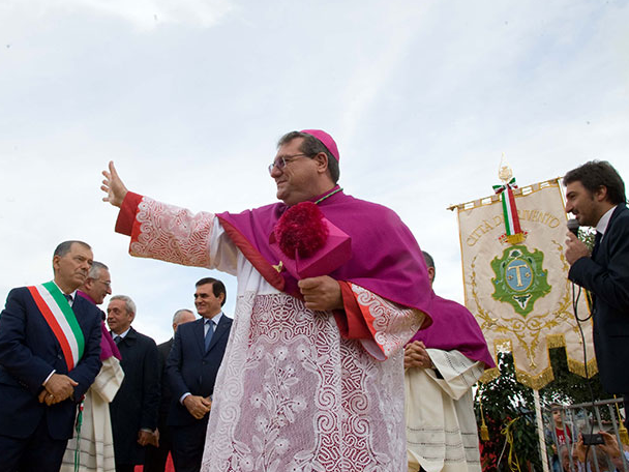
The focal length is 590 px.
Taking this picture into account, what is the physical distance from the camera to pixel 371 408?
2156 mm

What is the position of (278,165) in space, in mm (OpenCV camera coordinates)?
(-158, -311, 2571)

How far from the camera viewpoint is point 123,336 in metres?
6.47

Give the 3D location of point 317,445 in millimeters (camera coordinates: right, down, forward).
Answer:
(6, 694, 1984)

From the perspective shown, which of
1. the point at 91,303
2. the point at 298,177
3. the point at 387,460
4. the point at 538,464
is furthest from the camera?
the point at 538,464

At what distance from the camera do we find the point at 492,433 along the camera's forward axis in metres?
7.20

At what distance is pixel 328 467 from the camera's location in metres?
1.97

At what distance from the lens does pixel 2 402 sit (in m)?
3.88

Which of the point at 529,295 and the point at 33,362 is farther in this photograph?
the point at 529,295

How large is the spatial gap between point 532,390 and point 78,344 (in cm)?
595

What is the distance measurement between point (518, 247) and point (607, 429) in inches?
100

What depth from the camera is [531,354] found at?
8.08m

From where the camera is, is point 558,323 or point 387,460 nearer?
point 387,460

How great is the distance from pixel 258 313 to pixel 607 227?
2448 millimetres

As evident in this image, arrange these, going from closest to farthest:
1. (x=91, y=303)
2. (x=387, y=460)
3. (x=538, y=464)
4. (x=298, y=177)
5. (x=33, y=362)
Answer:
(x=387, y=460), (x=298, y=177), (x=33, y=362), (x=91, y=303), (x=538, y=464)

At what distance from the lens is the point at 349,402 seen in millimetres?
2133

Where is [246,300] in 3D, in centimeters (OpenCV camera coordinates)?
(-26, 25, 228)

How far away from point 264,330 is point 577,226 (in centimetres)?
285

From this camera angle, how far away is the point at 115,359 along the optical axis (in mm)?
5205

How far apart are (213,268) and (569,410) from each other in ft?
15.5

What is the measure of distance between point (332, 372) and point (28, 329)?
10.1ft

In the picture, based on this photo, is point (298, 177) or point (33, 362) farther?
point (33, 362)

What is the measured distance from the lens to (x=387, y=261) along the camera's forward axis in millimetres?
2363
